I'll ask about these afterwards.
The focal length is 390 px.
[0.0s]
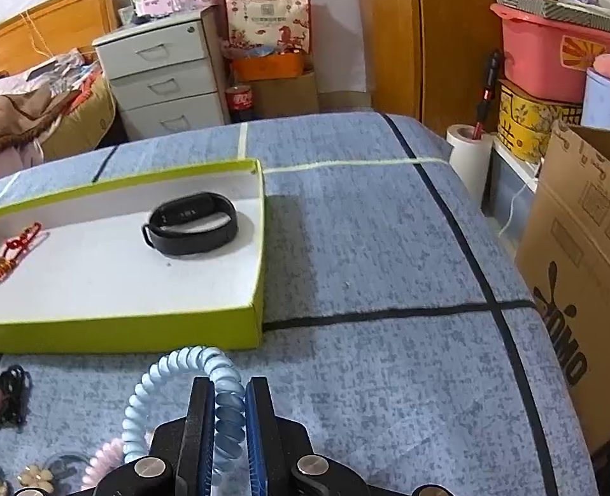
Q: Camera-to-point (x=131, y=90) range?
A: Approx. 49 inches
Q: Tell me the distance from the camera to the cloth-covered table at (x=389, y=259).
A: Approx. 9 inches
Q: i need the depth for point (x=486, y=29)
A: Approx. 33 inches
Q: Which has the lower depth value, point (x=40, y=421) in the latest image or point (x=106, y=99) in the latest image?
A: Point (x=40, y=421) in the latest image
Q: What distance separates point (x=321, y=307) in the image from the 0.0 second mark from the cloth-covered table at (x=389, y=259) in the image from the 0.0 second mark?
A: Approx. 2 inches
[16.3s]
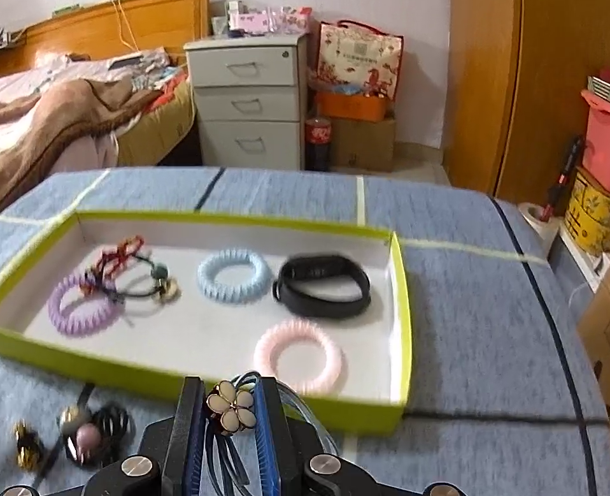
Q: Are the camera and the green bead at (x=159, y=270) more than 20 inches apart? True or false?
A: False
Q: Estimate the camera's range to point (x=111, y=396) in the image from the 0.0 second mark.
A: Approx. 7 inches
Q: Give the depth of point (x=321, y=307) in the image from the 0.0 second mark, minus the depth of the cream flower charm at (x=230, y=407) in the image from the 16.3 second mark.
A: 4 inches
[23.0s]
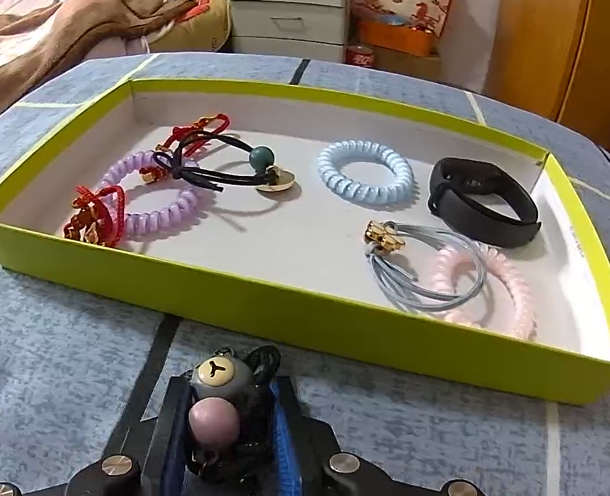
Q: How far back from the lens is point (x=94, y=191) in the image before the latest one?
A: Approx. 16 inches
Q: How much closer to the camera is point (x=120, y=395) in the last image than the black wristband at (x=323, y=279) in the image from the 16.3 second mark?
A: 7 inches
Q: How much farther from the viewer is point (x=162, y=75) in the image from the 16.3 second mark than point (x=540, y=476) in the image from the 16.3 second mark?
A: Approx. 49 inches
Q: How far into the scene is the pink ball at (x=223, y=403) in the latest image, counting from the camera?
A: Approx. 4 inches
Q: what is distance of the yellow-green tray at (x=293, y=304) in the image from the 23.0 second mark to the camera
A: Approx. 5 inches
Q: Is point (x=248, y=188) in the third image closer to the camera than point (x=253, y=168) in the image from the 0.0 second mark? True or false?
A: True
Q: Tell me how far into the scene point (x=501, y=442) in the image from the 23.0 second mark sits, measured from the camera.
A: Approx. 4 inches
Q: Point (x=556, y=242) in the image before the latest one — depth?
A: Approx. 37 inches
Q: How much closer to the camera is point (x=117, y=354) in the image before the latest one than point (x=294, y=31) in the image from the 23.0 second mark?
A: 38 inches
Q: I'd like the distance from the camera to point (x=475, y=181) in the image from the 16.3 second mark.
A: Approx. 46 inches
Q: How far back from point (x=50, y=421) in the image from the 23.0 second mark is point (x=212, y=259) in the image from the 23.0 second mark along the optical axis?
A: Approx. 2 inches
